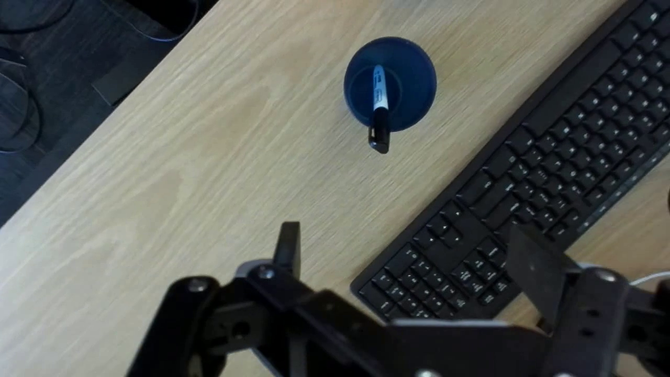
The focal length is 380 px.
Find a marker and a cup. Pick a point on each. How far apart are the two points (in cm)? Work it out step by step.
Marker: at (380, 106), depth ≈ 30.4 cm
Cup: at (408, 86), depth ≈ 31.1 cm
Difference across the image ≈ 2.9 cm
Depth difference = 31.1 − 30.4 = 0.7 cm
Straight-line distance = √(difference across the image² + depth difference²) = √(2.9² + 0.7²) = 3.0 cm
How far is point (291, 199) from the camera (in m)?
0.41
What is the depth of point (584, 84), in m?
0.38
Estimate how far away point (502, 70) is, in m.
0.40
